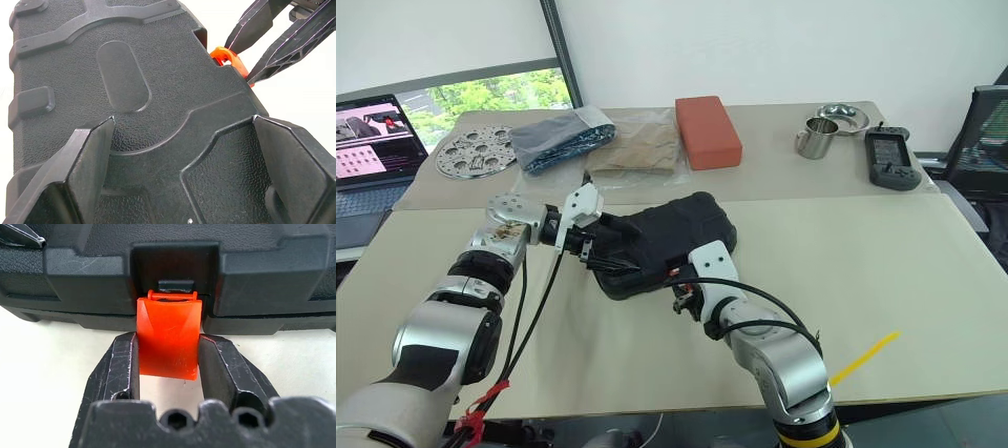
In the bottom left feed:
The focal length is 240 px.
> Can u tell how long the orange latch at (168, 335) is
38 mm end to end.
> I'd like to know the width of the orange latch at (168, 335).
Just about 27 mm.
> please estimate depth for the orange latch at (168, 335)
Roughly 100 mm from the viewpoint.
